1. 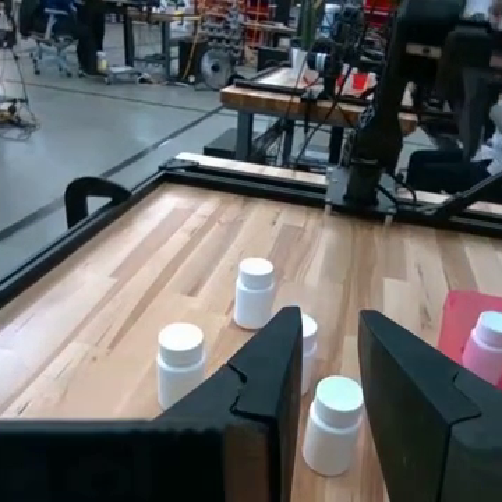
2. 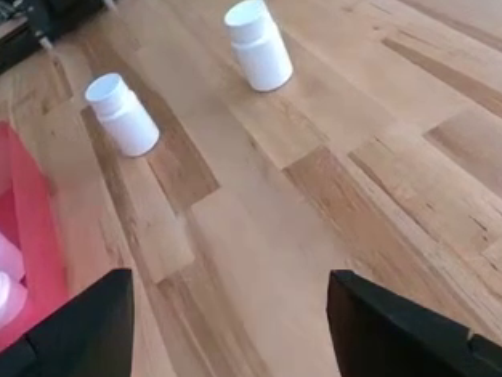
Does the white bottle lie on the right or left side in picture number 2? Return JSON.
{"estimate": "left"}
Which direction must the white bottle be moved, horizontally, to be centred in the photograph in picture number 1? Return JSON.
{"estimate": "left"}
